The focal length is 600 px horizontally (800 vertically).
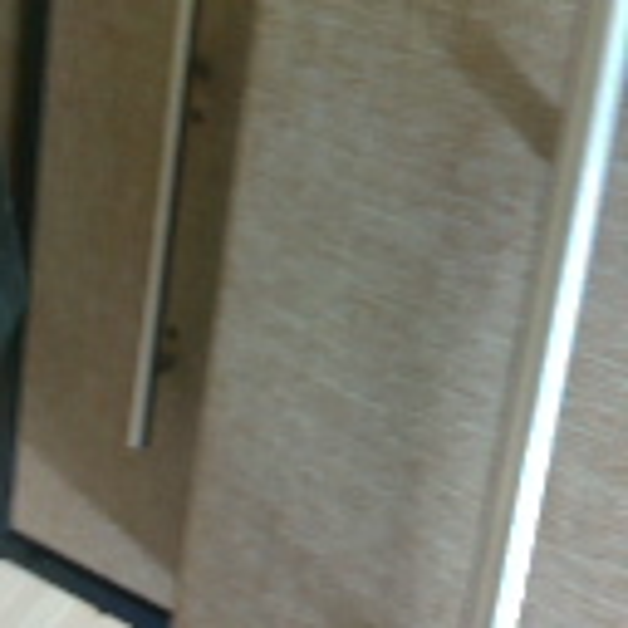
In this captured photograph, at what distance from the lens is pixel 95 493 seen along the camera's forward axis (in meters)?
0.414

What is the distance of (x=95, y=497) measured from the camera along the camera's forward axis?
414 mm

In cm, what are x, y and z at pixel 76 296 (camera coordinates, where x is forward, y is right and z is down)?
(40.0, -15.6, -0.8)

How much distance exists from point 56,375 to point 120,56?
0.162m

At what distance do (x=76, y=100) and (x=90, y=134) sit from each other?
0.019 meters

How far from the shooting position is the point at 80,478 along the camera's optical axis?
1.358 feet

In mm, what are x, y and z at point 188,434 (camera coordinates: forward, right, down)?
(400, -83, 60)

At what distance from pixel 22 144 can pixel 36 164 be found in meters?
0.016

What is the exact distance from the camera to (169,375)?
0.397 metres

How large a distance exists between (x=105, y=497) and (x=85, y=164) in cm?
16.7

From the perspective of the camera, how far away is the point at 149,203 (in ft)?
1.262

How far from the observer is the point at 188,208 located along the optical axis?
381mm

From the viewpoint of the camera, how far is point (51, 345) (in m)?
0.406

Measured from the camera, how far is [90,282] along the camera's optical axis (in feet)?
1.302
